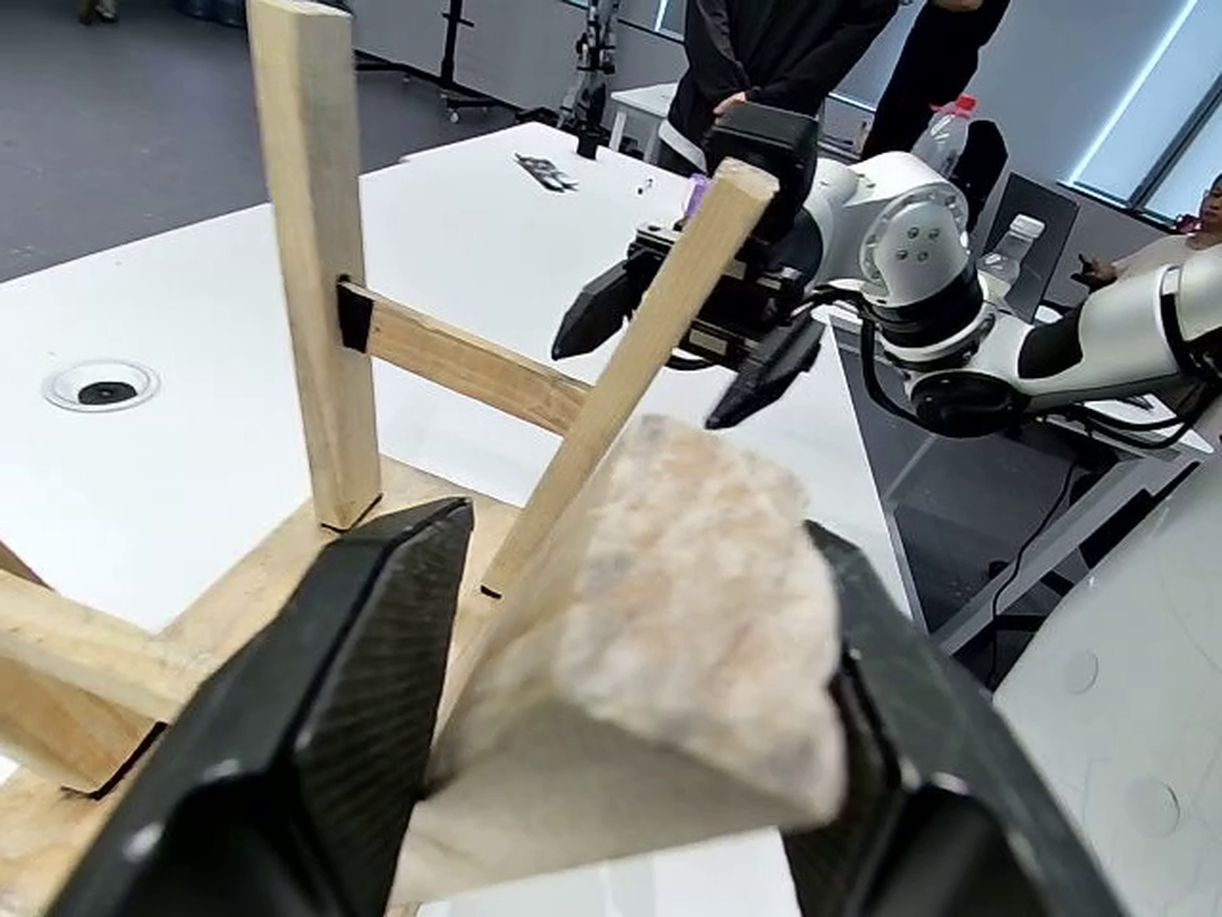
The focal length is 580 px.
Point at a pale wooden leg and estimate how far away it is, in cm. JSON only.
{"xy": [333, 371], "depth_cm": 22.6}
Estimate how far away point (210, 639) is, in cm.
23.9
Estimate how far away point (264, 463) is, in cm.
36.4
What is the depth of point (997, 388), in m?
0.370
